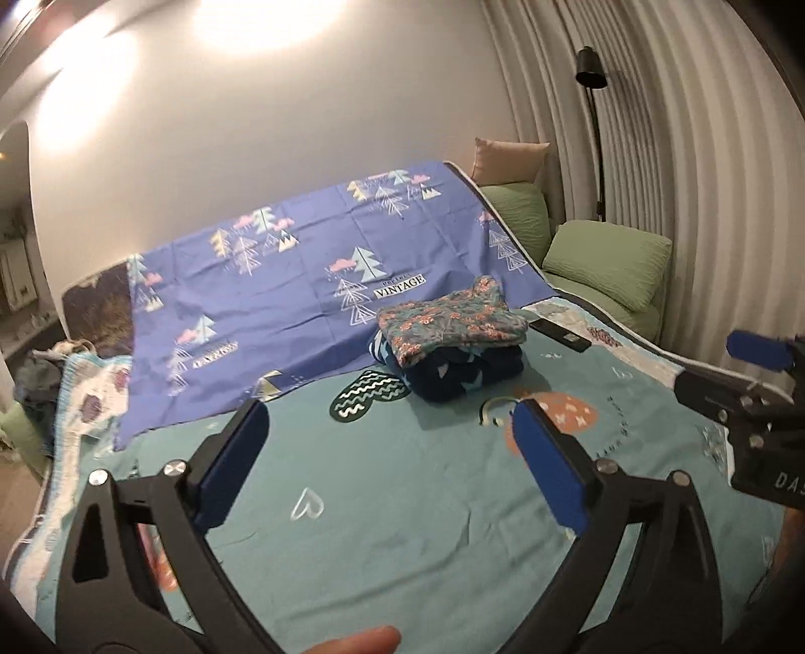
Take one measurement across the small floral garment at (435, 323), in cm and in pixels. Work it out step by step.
Physical span ~ 20.7 cm
Endpoints: (383, 334), (508, 308)
Apparent span = sqrt((508 - 383)**2 + (334 - 308)**2) = 128 px
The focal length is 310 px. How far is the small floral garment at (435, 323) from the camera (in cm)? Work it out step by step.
Distance from the camera = focal length * physical span / apparent span = 310 * 20.7 / 128 = 50.1 cm
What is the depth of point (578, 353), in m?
0.538
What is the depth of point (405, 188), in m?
1.189
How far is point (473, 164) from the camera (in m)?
1.317
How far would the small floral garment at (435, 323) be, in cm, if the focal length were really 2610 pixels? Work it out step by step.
Distance from the camera = focal length * physical span / apparent span = 2610 * 20.7 / 128 = 422.1 cm
